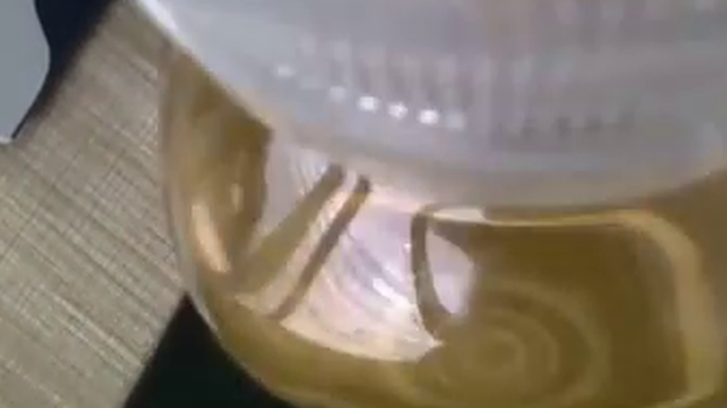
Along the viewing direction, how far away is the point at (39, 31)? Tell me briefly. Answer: The depth of the point at (39, 31) is 0.190 m.
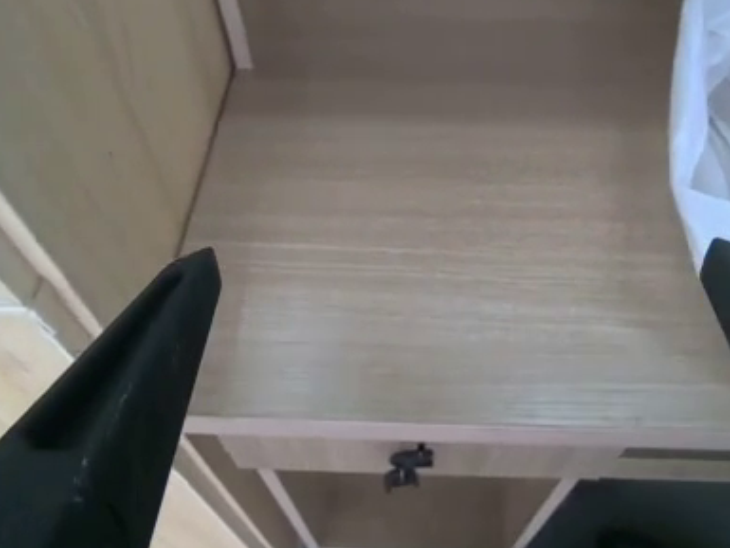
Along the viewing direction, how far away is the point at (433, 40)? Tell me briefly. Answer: The depth of the point at (433, 40) is 0.586 m.
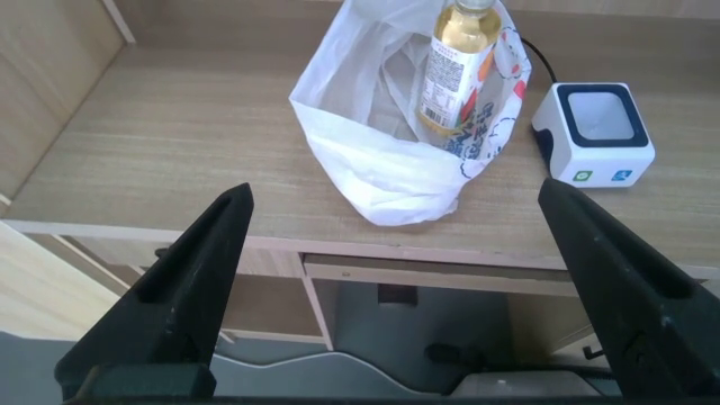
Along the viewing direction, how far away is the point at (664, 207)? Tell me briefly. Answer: The depth of the point at (664, 207) is 0.431 m.
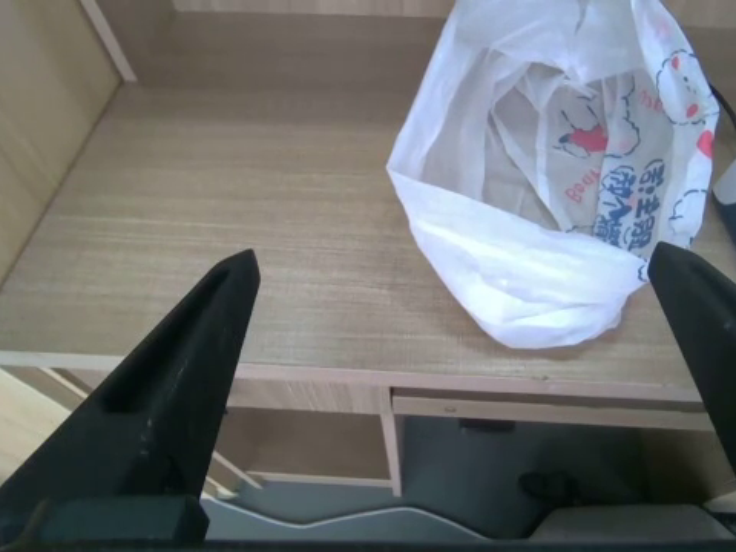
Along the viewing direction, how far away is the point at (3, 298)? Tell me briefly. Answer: The depth of the point at (3, 298) is 0.432 m.
